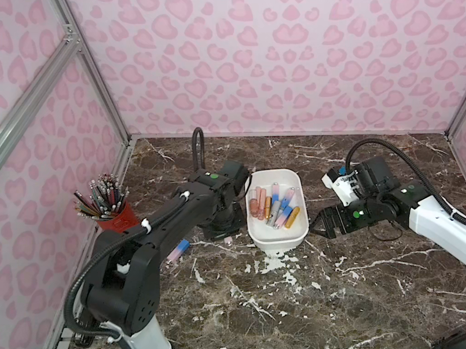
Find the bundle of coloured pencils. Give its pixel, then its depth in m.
(107, 197), 0.886 m
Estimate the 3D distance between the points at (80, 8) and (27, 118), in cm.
36.5
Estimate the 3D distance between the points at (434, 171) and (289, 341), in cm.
71.4
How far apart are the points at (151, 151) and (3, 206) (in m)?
0.505
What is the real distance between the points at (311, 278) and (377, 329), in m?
0.194
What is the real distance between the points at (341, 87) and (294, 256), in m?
0.567
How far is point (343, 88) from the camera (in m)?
1.137
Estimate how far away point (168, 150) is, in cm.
120.2
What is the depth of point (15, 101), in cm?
75.8
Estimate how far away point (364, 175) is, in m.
0.689
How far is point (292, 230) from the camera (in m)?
0.989
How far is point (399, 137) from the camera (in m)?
1.230
